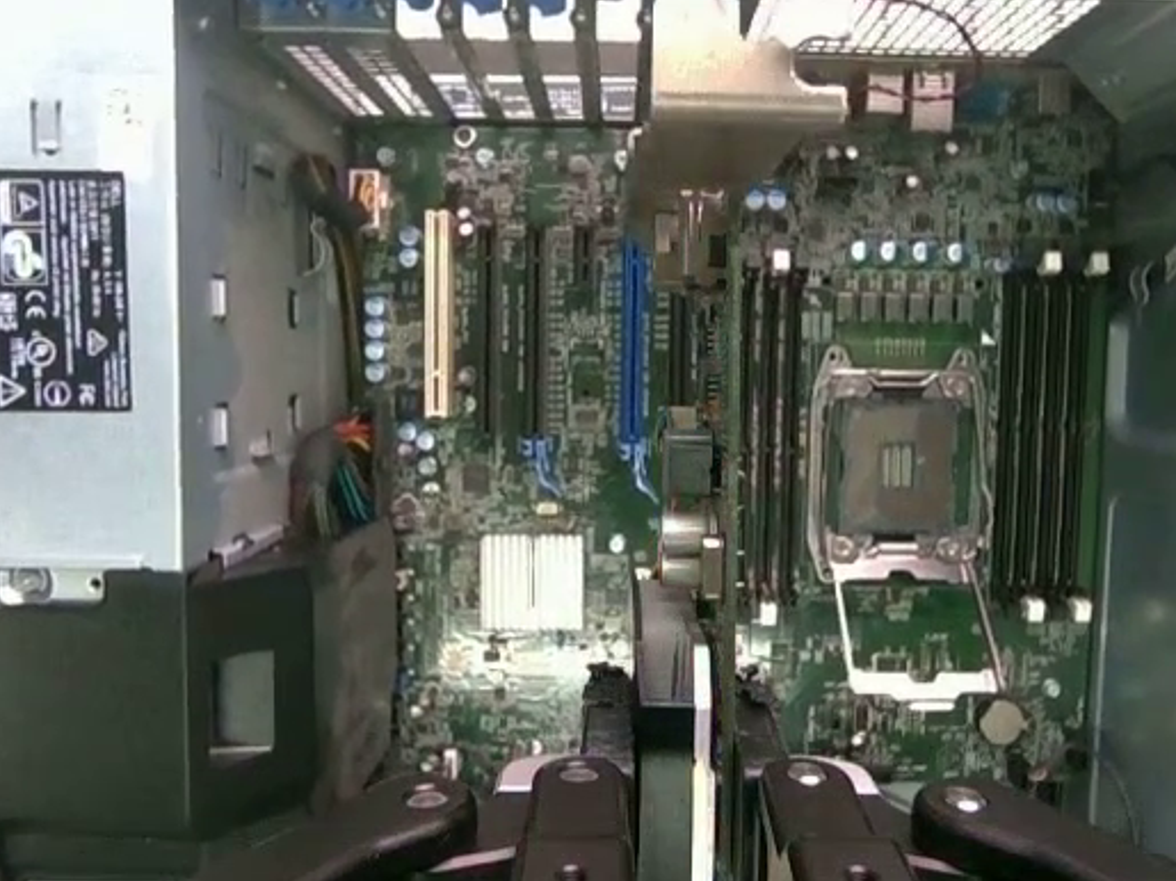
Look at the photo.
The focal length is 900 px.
The breadth of the square processor socket at (891, 448) is about 2.2in.
